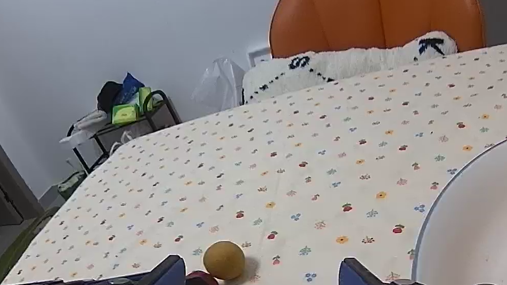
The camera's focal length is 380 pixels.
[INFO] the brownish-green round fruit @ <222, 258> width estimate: 27 mm
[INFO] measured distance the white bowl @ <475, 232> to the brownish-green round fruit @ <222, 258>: 151 mm
